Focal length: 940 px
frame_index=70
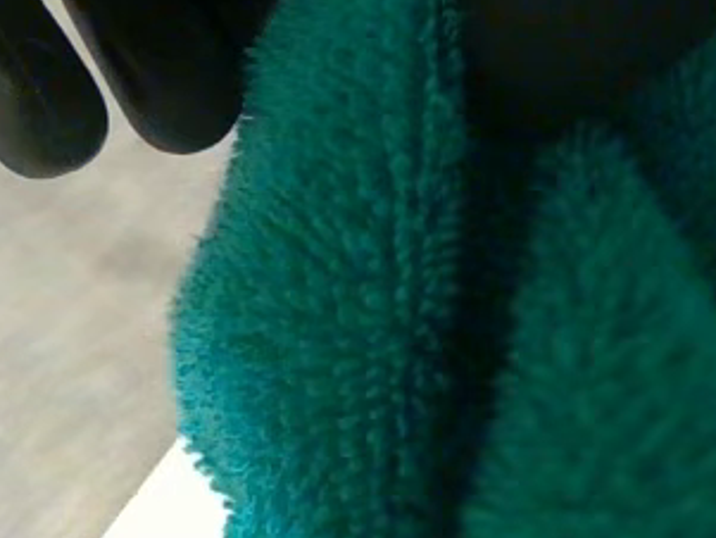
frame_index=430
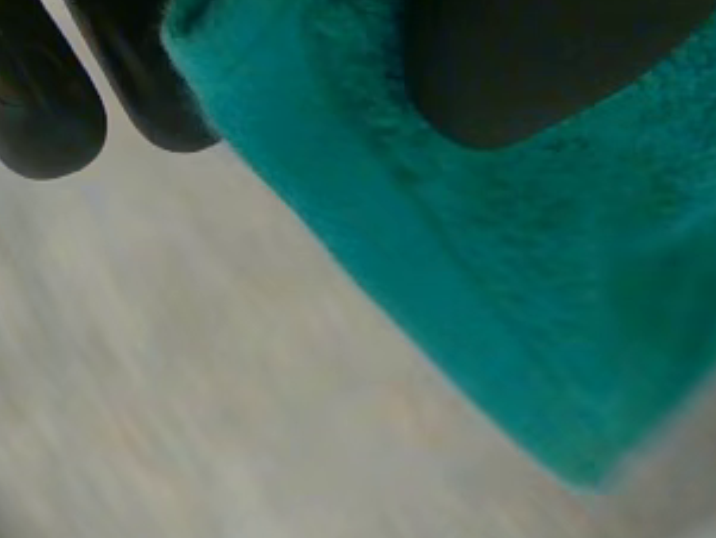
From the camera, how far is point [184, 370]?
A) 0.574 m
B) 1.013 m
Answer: A
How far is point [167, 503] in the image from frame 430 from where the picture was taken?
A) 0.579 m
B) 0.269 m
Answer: A
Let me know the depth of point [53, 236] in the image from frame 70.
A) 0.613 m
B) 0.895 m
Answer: A
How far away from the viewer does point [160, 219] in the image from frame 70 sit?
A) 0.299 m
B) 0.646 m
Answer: B
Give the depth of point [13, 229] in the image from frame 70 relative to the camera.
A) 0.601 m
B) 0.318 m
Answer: A
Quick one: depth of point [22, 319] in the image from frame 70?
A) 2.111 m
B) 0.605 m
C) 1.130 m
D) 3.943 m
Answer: B
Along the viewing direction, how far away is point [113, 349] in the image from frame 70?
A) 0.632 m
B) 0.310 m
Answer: A
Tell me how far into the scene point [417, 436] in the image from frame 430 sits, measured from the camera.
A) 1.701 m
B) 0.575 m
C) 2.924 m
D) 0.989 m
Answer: B
